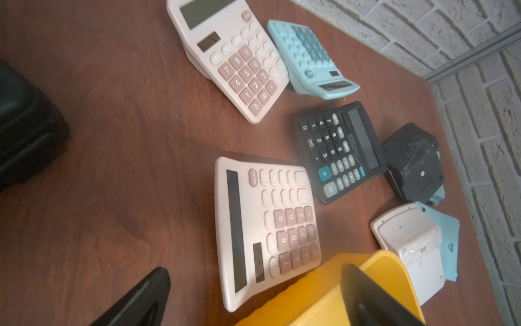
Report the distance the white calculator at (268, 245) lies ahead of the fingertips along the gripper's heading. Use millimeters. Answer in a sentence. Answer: The white calculator at (268, 245) lies ahead of the gripper tips, along the gripper axis, by 73 mm.
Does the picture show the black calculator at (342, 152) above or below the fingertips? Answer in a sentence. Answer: The black calculator at (342, 152) appears above the fingertips in the picture.
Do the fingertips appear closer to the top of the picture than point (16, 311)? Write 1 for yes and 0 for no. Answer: 1.
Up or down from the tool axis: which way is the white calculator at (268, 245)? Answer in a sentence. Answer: In the gripper's own frame, the vertical direction toward the white calculator at (268, 245) is down.
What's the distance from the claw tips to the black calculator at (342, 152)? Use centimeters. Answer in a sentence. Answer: The separation between the fingertips and the black calculator at (342, 152) measures 24.1 cm.
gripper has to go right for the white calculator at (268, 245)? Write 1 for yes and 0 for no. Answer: 1
